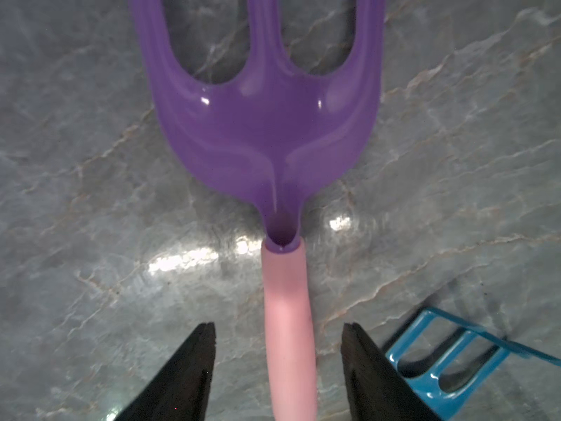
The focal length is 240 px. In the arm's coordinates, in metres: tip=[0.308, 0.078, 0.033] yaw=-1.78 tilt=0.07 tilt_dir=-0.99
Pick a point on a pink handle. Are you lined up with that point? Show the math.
Pink handle: at (288, 323)
Spot straight below the gripper: (277, 332)
Error right in the image ≈ 0.004 m
Error up in the image ≈ 0.005 m
Image right, in the arm's axes = (cos(yaw), sin(yaw)) = (cos(-1.78), sin(-1.78)) = (-0.208, -0.978)
Image up, in the arm's axes = (-sin(yaw), cos(yaw)) = (0.978, -0.208)
Move = error right * image right + error up * image up = 0.004 * (-0.208, -0.978) + 0.005 * (0.978, -0.208) = (0.004, -0.005) m
Target = tip + move = (0.308, 0.078) + (0.004, -0.005) = (0.312, 0.073) m
Length of the move = sqrt(0.004^2 + (-0.005)^2) = 0.006 m
Lined up (within 0.02 m)? 0.006 < 0.02, so yes
